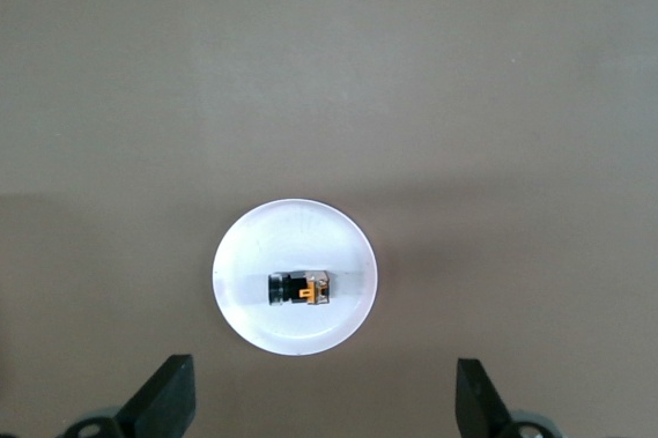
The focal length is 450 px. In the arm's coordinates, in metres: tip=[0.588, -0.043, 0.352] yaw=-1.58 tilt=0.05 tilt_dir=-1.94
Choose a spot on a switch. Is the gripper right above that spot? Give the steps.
Switch: at (301, 290)
Going straight down, the gripper lands at: (333, 218)
Gap right in the image ≈ -0.036 m
Gap up in the image ≈ -0.075 m
Image right, in the arm's axes = (cos(yaw), sin(yaw)) = (cos(-1.58), sin(-1.58)) = (-0.009, -1.000)
Image up, in the arm's axes = (-sin(yaw), cos(yaw)) = (1.000, -0.009)
Move = gap right × image right + gap up × image up = -0.036 × (-0.009, -1.000) + (-0.075) × (1.000, -0.009) = (-0.075, 0.037) m
New position = tip + move = (0.588, -0.043) + (-0.075, 0.037) = (0.513, -0.006) m
Distance to move = √((-0.075)² + 0.037²) = 0.084 m
Lined up (within 0.02 m)? 0.084 ≥ 0.02, so no
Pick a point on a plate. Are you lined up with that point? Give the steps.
Plate: at (248, 251)
Going straight down, the gripper lands at: (333, 218)
Gap right in the image ≈ -0.099 m
Gap up in the image ≈ -0.038 m
Image right, in the arm's axes = (cos(yaw), sin(yaw)) = (cos(-1.58), sin(-1.58)) = (-0.009, -1.000)
Image up, in the arm's axes = (-sin(yaw), cos(yaw)) = (1.000, -0.009)
Move = gap right × image right + gap up × image up = -0.099 × (-0.009, -1.000) + (-0.038) × (1.000, -0.009) = (-0.037, 0.099) m
New position = tip + move = (0.588, -0.043) + (-0.037, 0.099) = (0.551, 0.056) m
Distance to move = √((-0.037)² + 0.099²) = 0.106 m
Lined up (within 0.02 m)? 0.106 ≥ 0.02, so no
